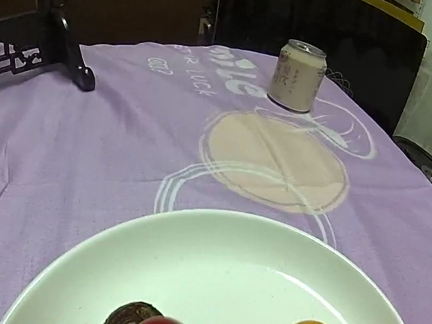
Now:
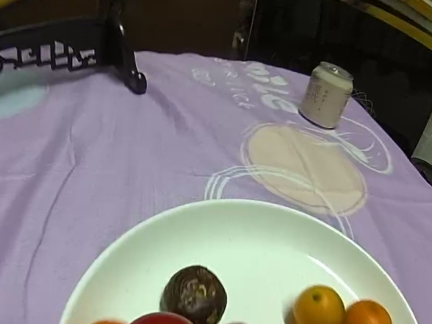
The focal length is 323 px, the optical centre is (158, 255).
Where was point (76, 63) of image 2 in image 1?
[19, 64]
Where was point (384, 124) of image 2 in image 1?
[363, 103]
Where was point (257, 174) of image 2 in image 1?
[219, 172]
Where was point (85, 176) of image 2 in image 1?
[18, 194]
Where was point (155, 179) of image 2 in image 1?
[97, 190]
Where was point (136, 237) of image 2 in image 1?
[60, 272]
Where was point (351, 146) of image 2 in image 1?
[328, 130]
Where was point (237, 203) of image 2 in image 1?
[188, 216]
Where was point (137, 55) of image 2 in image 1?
[87, 49]
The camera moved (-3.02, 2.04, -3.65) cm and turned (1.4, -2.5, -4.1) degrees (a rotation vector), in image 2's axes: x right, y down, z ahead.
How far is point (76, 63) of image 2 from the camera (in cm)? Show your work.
Match in image 1: (19, 64)
Lens distortion: too large to triangulate
Estimated depth ≈ 38.5 cm
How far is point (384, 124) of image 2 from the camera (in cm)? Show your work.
Match in image 1: (363, 103)
Lens distortion: too large to triangulate
Estimated depth ≈ 111.4 cm
